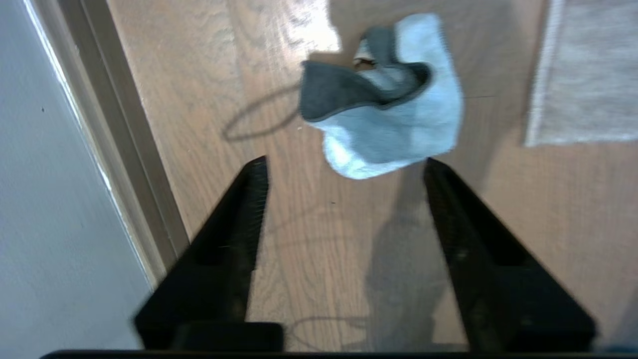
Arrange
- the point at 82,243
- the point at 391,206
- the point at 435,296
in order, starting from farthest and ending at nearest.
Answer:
the point at 435,296
the point at 391,206
the point at 82,243

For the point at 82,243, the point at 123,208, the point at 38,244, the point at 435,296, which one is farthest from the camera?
the point at 435,296

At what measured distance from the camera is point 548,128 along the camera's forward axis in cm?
31.9

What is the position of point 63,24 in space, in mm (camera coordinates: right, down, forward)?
(-209, -131, 261)

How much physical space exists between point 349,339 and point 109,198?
15.34 inches

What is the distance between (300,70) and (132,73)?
0.17m

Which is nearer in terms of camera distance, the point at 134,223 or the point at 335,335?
the point at 134,223

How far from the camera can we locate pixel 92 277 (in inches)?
11.60

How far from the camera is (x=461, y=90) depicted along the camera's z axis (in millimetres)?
314

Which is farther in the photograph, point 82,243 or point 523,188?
point 523,188

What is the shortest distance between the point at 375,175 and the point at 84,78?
11.27 inches

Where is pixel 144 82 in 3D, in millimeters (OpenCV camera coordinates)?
(-183, -107, 336)

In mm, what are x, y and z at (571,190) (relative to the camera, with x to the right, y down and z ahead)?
(277, 6, 355)

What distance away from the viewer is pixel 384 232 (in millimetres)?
405

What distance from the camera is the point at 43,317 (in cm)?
24.7

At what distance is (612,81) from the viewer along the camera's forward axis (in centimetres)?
29.0

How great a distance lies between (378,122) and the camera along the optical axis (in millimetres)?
275

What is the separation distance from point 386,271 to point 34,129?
393 mm

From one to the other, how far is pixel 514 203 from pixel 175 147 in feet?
1.28

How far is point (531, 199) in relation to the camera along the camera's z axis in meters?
0.36

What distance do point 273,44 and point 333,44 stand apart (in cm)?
5.7

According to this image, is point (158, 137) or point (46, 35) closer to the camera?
point (46, 35)

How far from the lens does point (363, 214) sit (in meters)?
0.40
